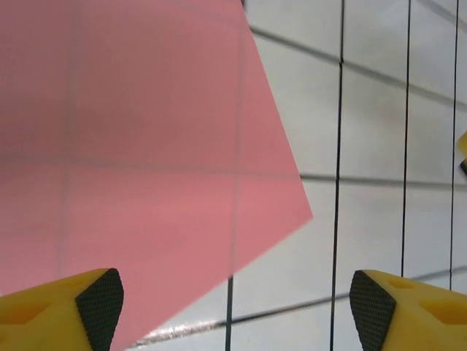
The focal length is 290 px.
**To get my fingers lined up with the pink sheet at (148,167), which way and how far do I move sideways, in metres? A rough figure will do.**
left by 0.05

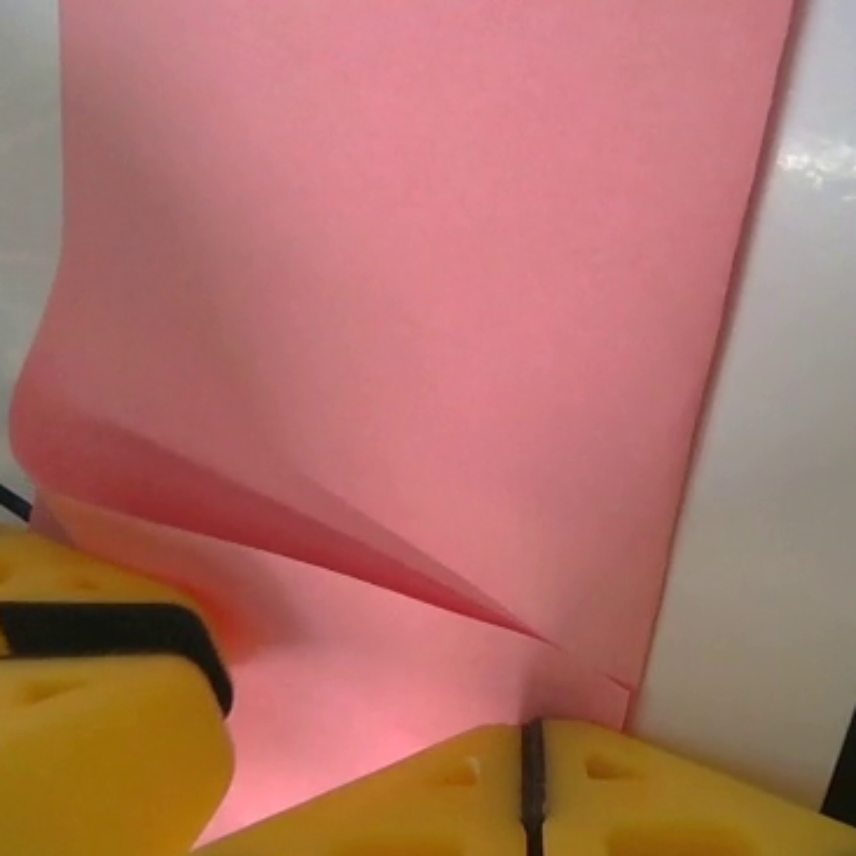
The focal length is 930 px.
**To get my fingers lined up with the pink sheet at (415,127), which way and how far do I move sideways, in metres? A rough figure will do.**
left by 0.01

